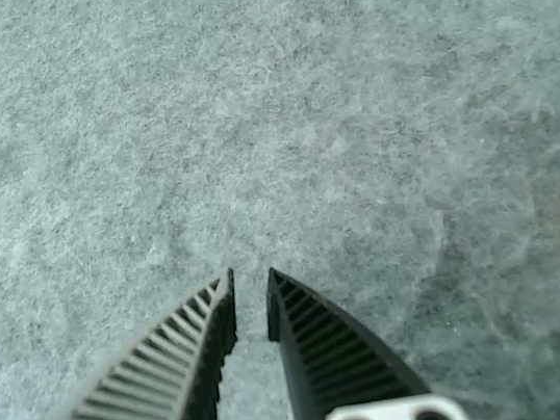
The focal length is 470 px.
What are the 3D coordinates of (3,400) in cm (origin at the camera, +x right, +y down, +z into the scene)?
(-10.6, 7.3, 18.3)

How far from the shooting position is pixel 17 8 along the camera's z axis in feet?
0.80

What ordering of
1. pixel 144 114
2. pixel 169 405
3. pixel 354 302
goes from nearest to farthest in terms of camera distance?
1. pixel 169 405
2. pixel 354 302
3. pixel 144 114

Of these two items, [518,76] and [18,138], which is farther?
[18,138]

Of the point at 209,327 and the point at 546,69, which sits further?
the point at 546,69

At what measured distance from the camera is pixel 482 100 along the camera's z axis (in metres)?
0.17

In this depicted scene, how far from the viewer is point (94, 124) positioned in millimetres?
207

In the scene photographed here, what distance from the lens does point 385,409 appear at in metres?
0.08

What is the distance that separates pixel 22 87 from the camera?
22.5 centimetres

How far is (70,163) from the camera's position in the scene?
0.671ft

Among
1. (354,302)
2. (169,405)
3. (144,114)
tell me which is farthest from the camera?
(144,114)

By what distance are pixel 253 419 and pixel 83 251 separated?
9.4 cm

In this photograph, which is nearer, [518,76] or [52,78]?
[518,76]

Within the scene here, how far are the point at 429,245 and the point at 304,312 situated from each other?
0.06m

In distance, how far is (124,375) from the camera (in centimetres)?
8.6

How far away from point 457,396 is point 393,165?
0.07 m

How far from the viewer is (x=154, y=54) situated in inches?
8.19

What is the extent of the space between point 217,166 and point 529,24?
12.6 cm

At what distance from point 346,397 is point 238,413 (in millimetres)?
75

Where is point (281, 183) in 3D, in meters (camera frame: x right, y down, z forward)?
(0.001, -0.010, 0.173)

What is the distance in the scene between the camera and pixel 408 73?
173 millimetres

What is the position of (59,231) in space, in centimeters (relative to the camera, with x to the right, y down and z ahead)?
(-9.1, 0.9, 19.5)

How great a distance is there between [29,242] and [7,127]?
6.1cm
